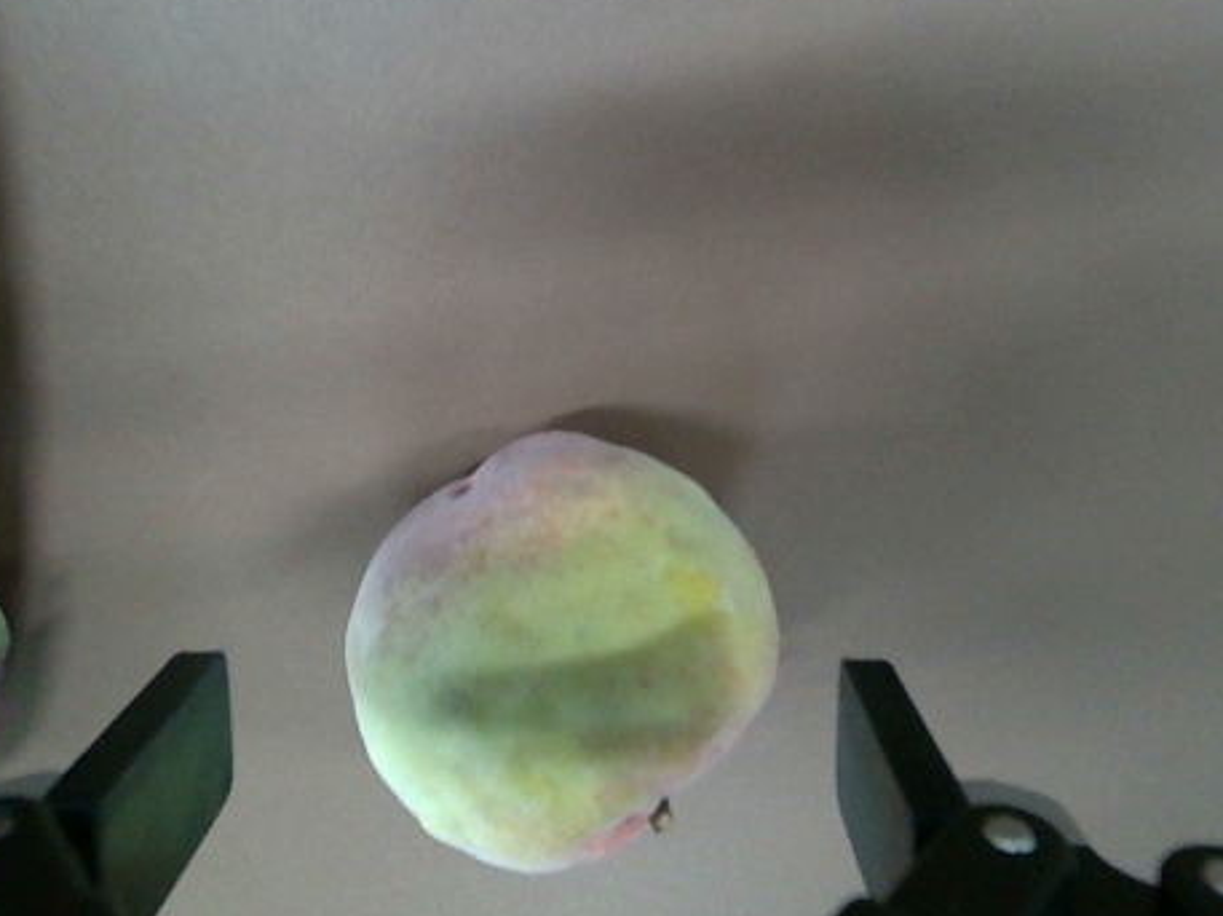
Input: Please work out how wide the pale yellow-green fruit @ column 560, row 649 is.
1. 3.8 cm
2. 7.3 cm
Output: 2.
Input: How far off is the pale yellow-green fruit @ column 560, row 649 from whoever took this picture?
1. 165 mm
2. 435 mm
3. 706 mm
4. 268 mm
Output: 1.
